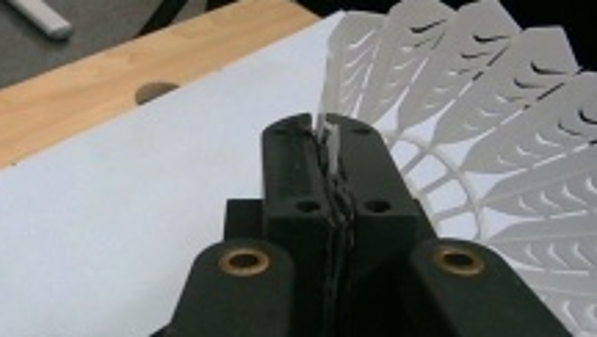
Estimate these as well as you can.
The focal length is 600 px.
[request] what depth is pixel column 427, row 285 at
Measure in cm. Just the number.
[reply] 7.1
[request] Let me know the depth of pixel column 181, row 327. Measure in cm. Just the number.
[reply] 6.2
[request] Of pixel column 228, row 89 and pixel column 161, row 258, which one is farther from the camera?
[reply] pixel column 228, row 89
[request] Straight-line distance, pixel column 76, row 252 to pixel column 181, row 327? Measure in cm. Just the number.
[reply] 30.9
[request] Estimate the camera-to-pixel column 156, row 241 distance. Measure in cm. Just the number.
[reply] 36.7
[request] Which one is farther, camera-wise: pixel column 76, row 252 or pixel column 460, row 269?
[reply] pixel column 76, row 252
